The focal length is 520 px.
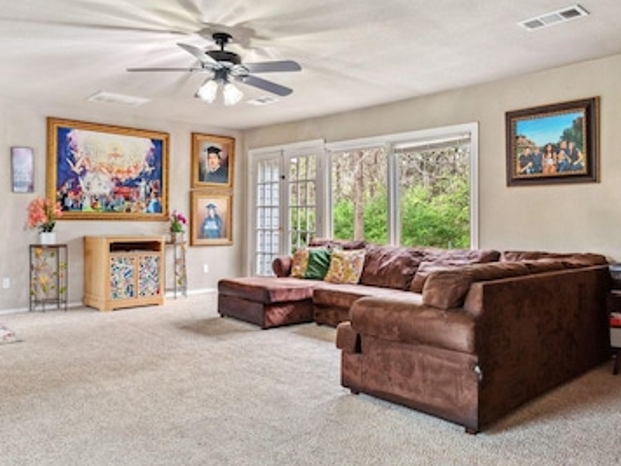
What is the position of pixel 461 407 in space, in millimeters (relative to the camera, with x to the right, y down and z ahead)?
(812, 930, 2796)

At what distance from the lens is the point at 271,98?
625cm

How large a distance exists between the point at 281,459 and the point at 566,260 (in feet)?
8.72

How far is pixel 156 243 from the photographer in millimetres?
7103

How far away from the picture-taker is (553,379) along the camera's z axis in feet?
11.3

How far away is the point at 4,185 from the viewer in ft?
21.2

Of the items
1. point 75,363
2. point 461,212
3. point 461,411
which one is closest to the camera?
point 461,411

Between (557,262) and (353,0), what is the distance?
92.1 inches

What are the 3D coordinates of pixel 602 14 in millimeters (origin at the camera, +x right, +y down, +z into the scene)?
(2034, -1515, 3501)

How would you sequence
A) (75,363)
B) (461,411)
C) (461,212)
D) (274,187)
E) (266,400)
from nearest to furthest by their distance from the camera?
(461,411) → (266,400) → (75,363) → (461,212) → (274,187)

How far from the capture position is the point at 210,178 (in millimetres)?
8202

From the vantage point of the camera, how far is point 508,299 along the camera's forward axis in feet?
9.69

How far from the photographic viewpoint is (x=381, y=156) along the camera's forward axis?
6.61 metres

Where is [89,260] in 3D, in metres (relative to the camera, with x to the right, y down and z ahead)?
(-2.84, 0.35, 6.98)

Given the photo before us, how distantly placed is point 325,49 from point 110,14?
1679mm

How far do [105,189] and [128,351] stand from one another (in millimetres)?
3311

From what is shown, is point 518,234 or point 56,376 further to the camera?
point 518,234

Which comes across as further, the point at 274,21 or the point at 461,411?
the point at 274,21

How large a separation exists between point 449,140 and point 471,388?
3612mm

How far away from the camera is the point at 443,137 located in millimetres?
5782

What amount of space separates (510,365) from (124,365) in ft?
9.23

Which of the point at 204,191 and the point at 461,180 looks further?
the point at 204,191

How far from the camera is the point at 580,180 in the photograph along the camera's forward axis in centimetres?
461
